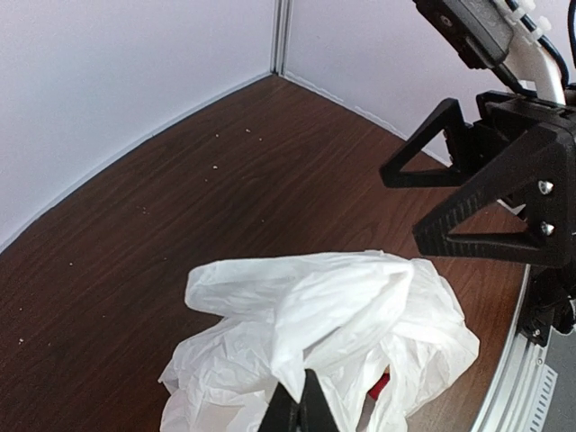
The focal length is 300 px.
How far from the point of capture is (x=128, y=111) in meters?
0.473

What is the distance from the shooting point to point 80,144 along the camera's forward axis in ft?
1.395

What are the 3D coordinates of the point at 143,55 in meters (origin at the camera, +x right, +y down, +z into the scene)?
(-0.267, -0.298, 0.429)

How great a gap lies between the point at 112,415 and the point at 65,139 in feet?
1.399

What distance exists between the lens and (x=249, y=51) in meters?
0.630

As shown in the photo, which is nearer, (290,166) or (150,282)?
(150,282)

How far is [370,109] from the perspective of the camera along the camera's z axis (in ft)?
2.134

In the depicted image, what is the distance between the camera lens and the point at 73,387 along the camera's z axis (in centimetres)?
26.5

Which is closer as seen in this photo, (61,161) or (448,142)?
(448,142)

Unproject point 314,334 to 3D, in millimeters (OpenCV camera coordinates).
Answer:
(5, 31, 82)

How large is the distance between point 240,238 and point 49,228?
0.329m

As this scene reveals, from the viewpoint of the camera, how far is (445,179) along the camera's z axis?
7.91 inches

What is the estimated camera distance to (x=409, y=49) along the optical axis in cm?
50.4

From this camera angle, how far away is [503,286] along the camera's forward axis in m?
0.410

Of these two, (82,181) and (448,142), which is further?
(82,181)

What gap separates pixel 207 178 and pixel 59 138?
0.273 meters

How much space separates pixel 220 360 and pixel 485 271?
431mm

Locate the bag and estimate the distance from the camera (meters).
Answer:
[315,305], 0.086 meters
